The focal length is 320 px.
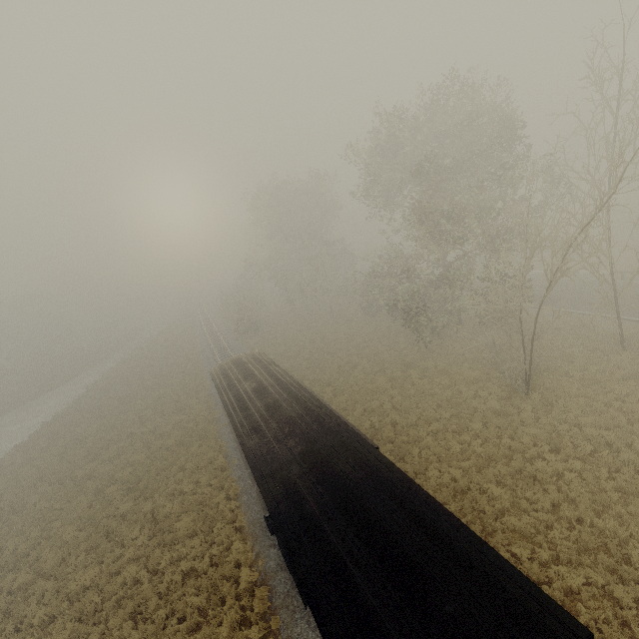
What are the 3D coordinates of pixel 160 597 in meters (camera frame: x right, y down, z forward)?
(-6.43, 11.22, 12.89)

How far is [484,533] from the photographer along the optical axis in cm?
1134

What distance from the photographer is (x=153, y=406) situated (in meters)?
29.9

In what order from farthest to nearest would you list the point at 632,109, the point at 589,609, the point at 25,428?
the point at 25,428
the point at 632,109
the point at 589,609

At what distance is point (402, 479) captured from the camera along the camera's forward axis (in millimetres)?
8156

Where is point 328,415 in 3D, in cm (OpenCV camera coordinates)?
(35, 354, 1174)

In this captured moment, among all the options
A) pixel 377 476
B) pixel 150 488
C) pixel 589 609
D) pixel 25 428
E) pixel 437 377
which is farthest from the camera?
pixel 25 428

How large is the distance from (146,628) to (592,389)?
22.6m

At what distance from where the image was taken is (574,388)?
16.6 meters

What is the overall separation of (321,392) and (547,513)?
50.7 feet

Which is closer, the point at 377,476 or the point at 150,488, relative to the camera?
the point at 377,476

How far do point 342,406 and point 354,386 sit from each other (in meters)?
2.15

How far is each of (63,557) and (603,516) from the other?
24.1 meters

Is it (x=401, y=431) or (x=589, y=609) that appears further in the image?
(x=401, y=431)

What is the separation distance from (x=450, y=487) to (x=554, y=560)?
3.84 meters

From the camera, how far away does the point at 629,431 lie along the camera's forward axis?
45.9ft

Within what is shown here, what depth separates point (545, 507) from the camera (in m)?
11.6

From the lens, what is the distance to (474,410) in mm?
18078

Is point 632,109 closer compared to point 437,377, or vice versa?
point 632,109

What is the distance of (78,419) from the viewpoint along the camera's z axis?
32688mm

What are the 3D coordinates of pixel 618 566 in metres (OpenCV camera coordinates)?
(8.84, 7.31, 9.45)

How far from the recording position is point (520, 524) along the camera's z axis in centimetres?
1124
